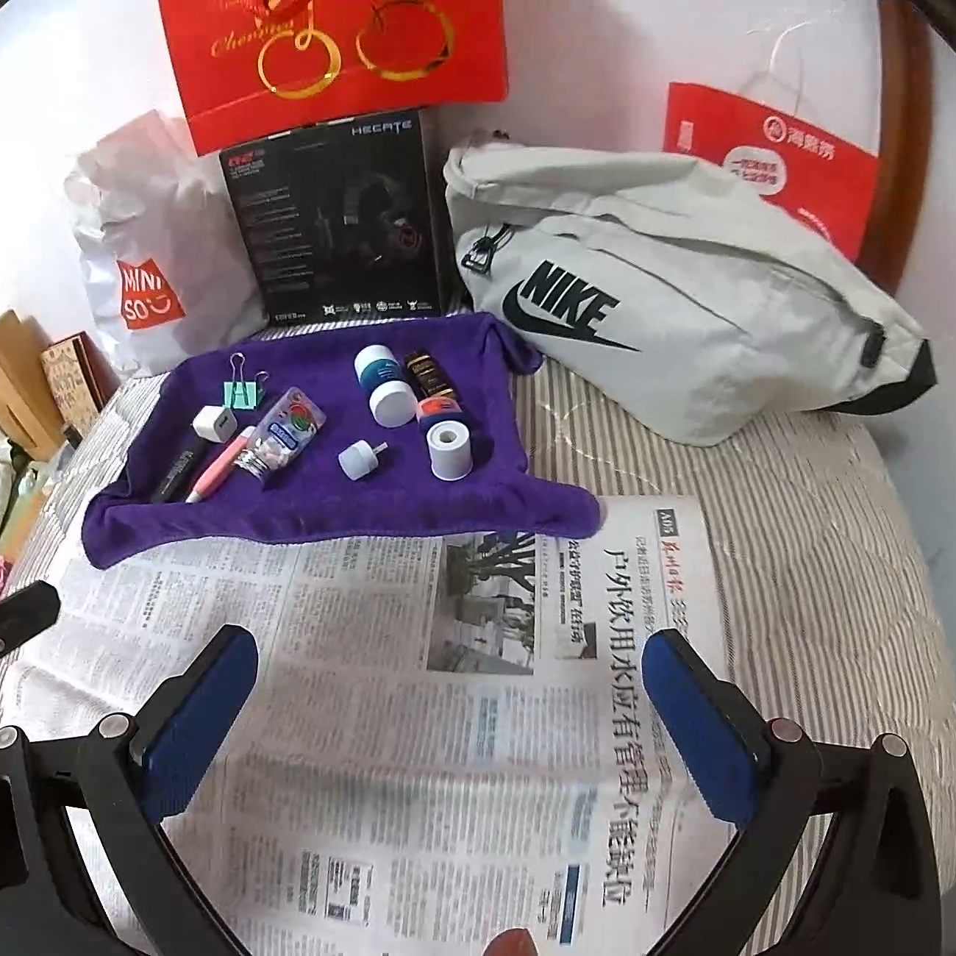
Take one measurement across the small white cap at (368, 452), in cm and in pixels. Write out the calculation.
Physical size ≈ 3.6 cm
Edges: (343, 470), (383, 443)
Size in pixels = √((383 - 343)² + (470 - 443)²) = 48 px
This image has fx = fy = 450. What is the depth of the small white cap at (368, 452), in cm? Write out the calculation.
Distance from the camera = focal length × physical size / size in pixels = 450 × 3.6 / 48 = 33.8 cm
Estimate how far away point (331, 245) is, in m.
0.408
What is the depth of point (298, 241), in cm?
40.4
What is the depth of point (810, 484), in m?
0.298
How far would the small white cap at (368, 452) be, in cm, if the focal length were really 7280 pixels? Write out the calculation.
Distance from the camera = focal length × physical size / size in pixels = 7280 × 3.6 / 48 = 546.0 cm
